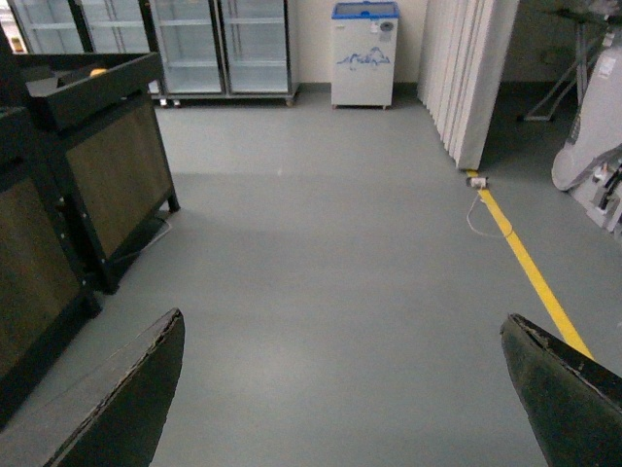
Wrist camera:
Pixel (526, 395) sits 9.0 cm from the camera.
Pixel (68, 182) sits 118.0 cm from the camera.
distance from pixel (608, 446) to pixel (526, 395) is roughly 2.1 cm
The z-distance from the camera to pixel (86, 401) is 6.8 cm.
